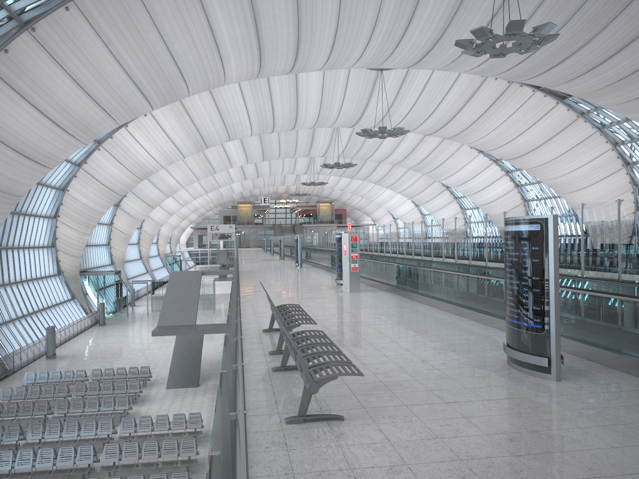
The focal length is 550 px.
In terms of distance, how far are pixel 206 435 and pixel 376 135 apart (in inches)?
1095

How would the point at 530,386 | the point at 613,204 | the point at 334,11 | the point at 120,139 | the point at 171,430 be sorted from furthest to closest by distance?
the point at 120,139
the point at 334,11
the point at 171,430
the point at 613,204
the point at 530,386

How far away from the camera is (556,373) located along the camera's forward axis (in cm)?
622

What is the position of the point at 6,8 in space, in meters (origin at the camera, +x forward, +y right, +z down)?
(19.91, -11.26, -8.32)

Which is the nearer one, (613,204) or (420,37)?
(613,204)

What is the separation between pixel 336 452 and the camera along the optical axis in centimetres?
429

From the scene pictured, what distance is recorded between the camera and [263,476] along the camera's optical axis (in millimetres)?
3870

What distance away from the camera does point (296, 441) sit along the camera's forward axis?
454cm

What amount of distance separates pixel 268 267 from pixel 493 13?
1822 centimetres

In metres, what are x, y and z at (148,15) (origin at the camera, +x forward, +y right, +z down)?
(23.38, -7.21, -9.48)

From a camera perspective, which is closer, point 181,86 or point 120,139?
point 181,86

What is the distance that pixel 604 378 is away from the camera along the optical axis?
6.29 meters

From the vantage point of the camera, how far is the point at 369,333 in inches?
376

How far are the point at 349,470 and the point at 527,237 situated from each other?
3781mm

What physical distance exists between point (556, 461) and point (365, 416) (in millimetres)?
1705

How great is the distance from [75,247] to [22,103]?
23102 mm

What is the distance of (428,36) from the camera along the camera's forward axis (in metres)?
28.9

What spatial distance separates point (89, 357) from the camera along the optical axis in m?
32.3

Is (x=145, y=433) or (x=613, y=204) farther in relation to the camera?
(x=145, y=433)

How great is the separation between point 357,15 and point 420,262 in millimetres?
14396

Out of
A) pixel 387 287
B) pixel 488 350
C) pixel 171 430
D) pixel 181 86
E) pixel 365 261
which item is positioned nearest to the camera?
pixel 488 350

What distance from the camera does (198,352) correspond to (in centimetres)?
2801

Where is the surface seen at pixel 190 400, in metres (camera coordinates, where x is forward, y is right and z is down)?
(23.07, -5.40, 6.72)
